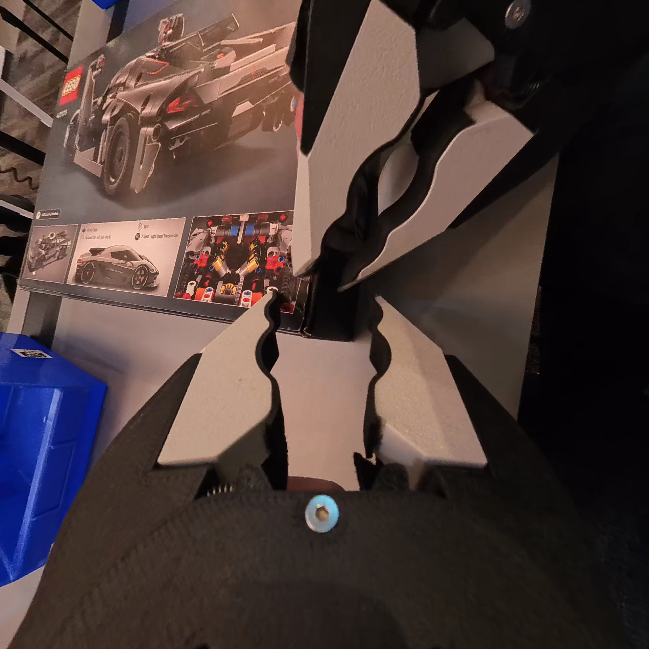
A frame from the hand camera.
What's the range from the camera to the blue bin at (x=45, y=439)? 27.8 centimeters.
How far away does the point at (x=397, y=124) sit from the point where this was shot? 8.7 centimeters or so.
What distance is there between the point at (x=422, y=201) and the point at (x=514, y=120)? roughly 3.5 centimeters
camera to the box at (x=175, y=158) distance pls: It's 21.1 centimeters away.
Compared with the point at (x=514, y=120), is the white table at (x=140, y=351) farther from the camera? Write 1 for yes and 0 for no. 1
